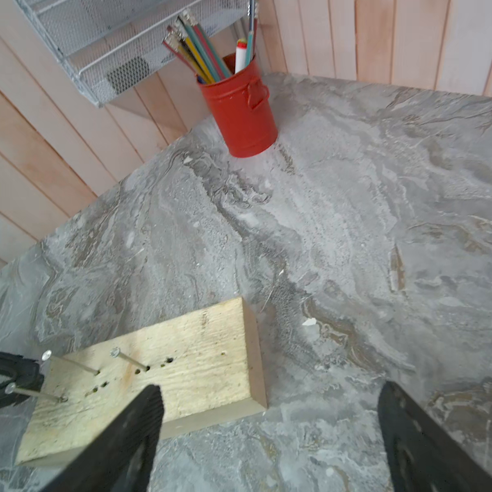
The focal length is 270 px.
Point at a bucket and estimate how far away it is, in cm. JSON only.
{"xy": [237, 98], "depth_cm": 39.7}
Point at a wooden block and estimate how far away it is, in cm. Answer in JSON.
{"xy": [210, 381], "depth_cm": 20.7}
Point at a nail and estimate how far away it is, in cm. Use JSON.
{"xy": [114, 351], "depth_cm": 20.4}
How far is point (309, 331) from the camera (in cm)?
24.8
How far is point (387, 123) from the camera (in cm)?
39.9
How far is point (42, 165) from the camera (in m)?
0.51
